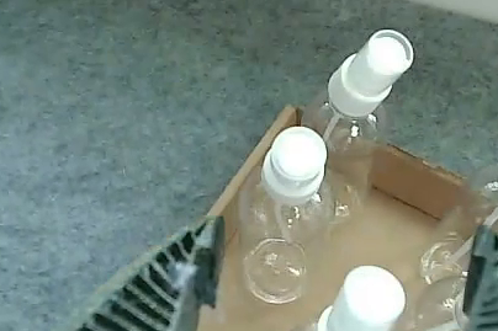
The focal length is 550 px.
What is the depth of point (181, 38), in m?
0.392
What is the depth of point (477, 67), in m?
0.387
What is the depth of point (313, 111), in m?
0.258
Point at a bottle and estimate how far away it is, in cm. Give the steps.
Pixel: (345, 113)
Opposite edges: (309, 105), (382, 130)
Size in the image = √((382 − 309)² + (130 − 105)²) = 77 px
Physical size ≈ 3.6 cm
Depth = focal length × physical size ÷ size in the image = 550 × 3.6 ÷ 77 = 25.7 cm
